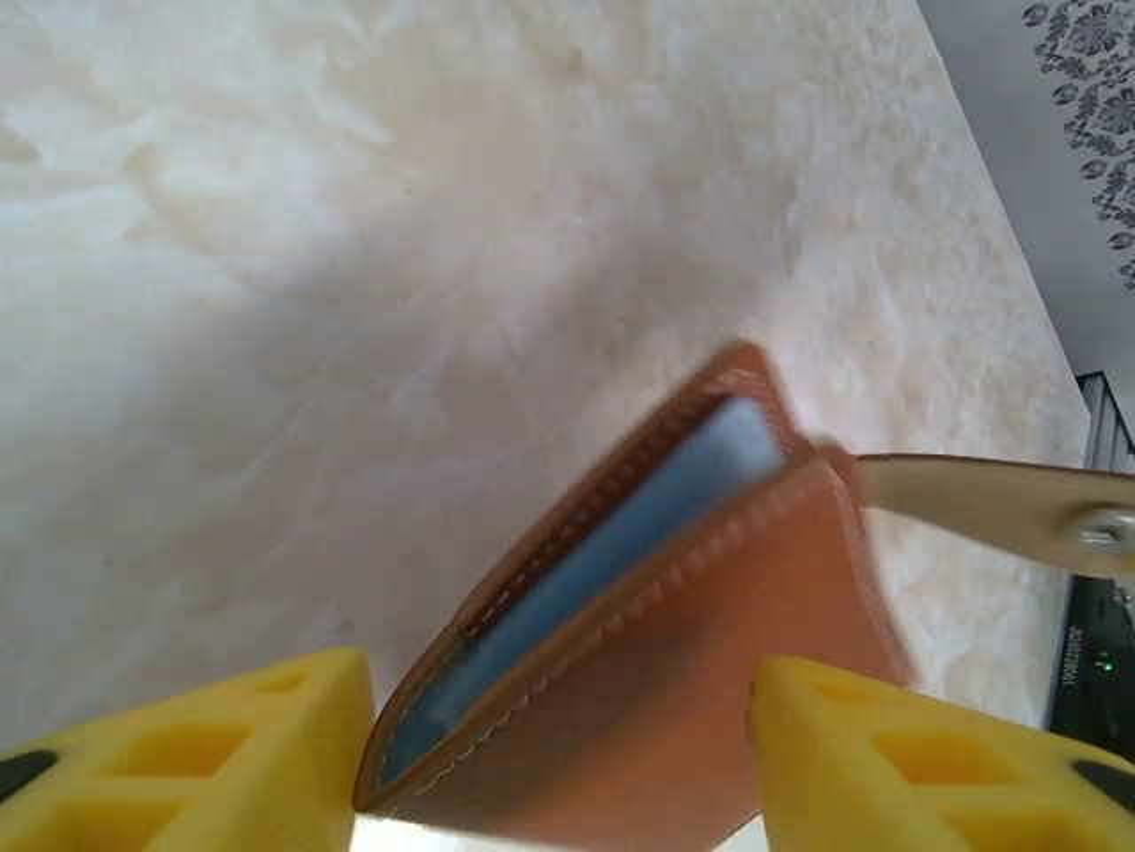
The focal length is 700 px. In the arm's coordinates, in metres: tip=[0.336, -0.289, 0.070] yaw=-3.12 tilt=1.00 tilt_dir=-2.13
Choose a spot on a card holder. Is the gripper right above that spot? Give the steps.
Card holder: pixel (657, 641)
Where the gripper would land: (561, 686)
Gap right in the image ≈ 0.005 m
Gap up in the image ≈ 0.006 m
Image right, in the arm's axes = (cos(yaw), sin(yaw)) = (cos(-3.12), sin(-3.12)) = (-1.000, -0.022)
Image up, in the arm's axes = (-sin(yaw), cos(yaw)) = (0.022, -1.000)
Move = gap right · image right + gap up · image up = 0.005 · (-1.000, -0.022) + 0.006 · (0.022, -1.000) = (-0.005, -0.006) m
Target = tip + move = (0.336, -0.289) + (-0.005, -0.006) = (0.331, -0.295) m
Distance to move = √((-0.005)² + (-0.006)²) = 0.008 m
Lined up (within 0.02 m)? 0.008 < 0.02, so yes
